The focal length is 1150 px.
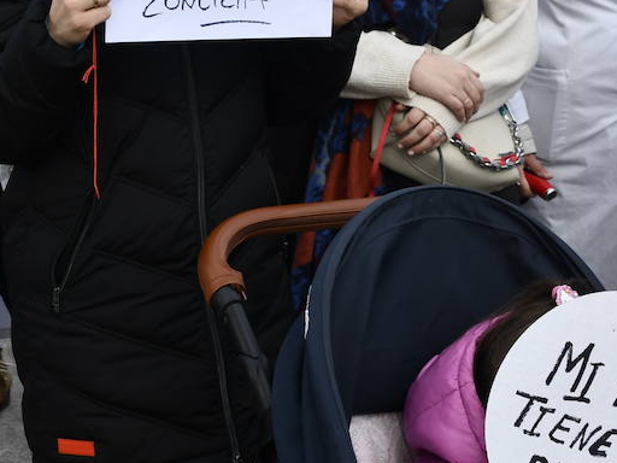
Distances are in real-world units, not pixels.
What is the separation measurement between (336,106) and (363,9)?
0.61 metres

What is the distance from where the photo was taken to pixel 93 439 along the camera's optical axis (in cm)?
209

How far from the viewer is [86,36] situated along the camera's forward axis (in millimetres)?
1751

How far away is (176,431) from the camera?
211cm

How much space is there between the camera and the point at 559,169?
3.07 m

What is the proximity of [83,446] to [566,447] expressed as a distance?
94 centimetres

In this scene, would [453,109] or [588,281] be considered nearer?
[588,281]

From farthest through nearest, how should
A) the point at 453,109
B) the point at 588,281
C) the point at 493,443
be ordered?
the point at 453,109, the point at 588,281, the point at 493,443

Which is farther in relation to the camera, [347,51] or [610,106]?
[610,106]

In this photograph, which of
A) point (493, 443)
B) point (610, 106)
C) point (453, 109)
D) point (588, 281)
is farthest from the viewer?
point (610, 106)

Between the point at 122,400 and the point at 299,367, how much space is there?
1.70 feet

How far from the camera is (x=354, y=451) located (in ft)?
5.61

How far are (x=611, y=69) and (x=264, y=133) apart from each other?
47.7 inches

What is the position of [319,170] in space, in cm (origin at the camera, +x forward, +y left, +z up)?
(259, -3, 14)

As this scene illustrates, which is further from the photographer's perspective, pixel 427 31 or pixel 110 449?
pixel 427 31

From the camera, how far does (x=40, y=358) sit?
211cm

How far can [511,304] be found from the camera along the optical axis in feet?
5.81

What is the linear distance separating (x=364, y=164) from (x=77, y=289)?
79 centimetres

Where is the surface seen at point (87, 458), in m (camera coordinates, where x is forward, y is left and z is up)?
(2.10, 0.39, -0.40)

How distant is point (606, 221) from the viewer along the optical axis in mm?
3061

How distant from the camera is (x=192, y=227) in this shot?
2.03 metres

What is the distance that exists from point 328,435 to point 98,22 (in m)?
0.69

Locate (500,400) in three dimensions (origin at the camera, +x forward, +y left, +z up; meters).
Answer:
(1.49, -0.25, -0.22)
